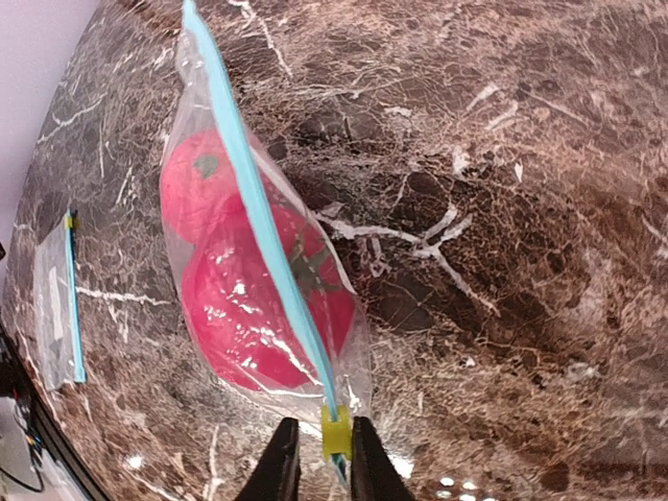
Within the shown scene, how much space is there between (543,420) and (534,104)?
15.8cm

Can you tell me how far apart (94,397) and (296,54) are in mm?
365

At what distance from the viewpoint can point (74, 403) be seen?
12.31 inches

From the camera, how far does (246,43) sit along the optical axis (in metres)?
0.255

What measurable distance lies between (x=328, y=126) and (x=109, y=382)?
0.968ft

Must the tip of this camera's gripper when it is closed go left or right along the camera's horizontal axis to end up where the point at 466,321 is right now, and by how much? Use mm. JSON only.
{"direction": "right", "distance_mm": 67}

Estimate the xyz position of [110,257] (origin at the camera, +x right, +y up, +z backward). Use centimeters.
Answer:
(-20.3, -0.6, -29.8)

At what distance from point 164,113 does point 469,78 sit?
0.259 metres

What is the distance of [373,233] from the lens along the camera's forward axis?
186 millimetres

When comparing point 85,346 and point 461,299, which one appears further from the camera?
point 85,346

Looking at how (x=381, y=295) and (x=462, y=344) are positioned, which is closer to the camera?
(x=462, y=344)

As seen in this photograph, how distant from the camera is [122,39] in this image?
1.258ft

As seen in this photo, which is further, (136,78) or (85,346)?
(136,78)

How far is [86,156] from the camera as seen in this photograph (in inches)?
14.18

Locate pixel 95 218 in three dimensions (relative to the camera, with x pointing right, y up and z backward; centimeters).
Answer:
(-24.1, 3.4, -32.3)

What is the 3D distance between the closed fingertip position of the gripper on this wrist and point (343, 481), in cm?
10.9

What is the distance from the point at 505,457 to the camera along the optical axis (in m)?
0.139

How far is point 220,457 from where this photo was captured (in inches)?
8.34

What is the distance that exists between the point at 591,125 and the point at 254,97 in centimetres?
21.8

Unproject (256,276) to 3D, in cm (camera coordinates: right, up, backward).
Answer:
(-2.4, -0.9, -12.4)

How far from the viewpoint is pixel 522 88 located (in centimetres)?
15.8

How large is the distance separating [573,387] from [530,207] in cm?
8.9

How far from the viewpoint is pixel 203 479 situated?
216mm

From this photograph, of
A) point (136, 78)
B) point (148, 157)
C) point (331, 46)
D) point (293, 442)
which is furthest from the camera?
point (136, 78)

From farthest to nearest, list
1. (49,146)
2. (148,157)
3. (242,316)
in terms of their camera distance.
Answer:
(49,146) > (148,157) > (242,316)

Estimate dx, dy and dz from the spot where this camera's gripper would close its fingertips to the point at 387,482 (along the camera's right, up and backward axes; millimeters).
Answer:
(13, 5, 32)

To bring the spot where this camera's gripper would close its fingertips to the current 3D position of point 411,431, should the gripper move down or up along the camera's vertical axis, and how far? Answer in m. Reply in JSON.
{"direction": "down", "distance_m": 0.039}
